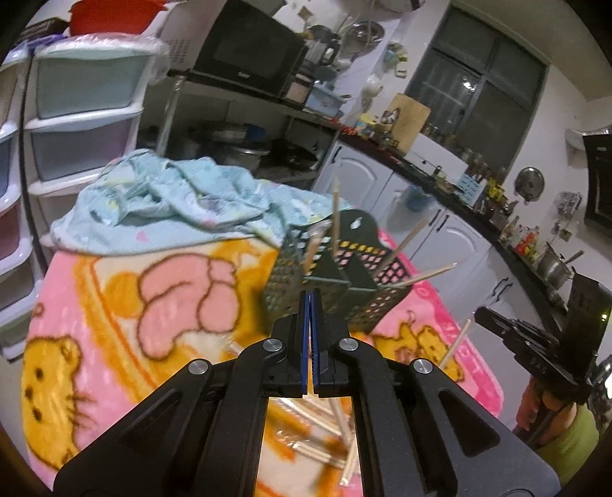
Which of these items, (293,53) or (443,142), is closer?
(293,53)

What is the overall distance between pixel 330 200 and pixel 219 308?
0.533 metres

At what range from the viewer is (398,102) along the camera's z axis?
1.603 m

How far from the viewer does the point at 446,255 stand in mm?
1352

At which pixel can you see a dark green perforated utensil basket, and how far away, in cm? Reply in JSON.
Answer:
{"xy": [337, 283], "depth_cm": 24.6}

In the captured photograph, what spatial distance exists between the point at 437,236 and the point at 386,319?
1.196 meters

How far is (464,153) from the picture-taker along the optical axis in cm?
154.4

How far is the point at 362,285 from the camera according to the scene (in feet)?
0.983

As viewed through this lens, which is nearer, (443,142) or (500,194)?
(500,194)

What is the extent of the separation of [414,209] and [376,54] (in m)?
1.243

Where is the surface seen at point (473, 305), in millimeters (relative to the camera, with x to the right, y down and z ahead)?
(967, 359, 1077)

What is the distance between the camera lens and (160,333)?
211mm

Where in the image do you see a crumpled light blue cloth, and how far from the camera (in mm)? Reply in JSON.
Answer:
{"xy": [172, 199], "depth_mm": 343}

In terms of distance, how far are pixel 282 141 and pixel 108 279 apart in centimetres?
140.3

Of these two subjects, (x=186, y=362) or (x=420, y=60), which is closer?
(x=186, y=362)

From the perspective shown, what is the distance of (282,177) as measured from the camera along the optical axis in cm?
118.4

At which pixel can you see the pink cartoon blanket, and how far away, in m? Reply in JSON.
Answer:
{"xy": [114, 306], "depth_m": 0.200}

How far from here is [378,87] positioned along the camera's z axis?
1.477 metres

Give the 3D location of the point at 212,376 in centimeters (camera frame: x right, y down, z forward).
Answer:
(-2.9, 4.2, 6.2)

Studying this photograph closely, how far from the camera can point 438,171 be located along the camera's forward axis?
164.5cm
